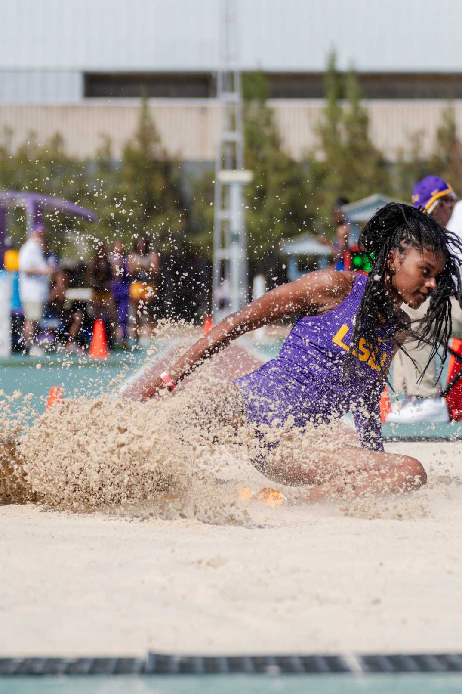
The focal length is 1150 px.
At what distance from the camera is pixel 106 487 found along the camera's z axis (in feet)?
17.6

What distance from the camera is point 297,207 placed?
46.7 m

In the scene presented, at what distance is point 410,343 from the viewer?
9026 millimetres

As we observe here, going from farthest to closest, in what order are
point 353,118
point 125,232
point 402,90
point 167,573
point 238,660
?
point 402,90
point 353,118
point 125,232
point 167,573
point 238,660

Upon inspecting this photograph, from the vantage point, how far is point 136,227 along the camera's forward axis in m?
43.0

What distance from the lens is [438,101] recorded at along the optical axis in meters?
50.6

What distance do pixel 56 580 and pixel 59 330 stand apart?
62.9 ft

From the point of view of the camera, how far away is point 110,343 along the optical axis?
71.6 ft

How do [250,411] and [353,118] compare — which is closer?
[250,411]

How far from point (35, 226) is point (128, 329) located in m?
5.12

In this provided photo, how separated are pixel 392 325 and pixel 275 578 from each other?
181 centimetres

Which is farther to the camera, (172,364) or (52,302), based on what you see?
(52,302)

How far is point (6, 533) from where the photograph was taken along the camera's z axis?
4.68 m

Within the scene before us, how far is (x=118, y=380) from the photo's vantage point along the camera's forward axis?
6.26 meters

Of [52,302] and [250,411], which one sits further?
[52,302]

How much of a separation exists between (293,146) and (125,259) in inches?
1095

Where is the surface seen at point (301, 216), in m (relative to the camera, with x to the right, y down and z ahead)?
(2.87, -5.30, 46.82)

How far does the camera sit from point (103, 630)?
336 centimetres

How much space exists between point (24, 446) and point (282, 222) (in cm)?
4118

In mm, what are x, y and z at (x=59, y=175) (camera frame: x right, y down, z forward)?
(-6574, -6591, 44091)

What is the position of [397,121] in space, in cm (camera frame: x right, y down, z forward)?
(720, -977, 4970)

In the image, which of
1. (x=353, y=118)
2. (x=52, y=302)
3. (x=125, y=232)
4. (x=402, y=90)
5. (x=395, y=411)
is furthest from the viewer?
(x=402, y=90)

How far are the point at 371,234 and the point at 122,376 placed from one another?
169 cm
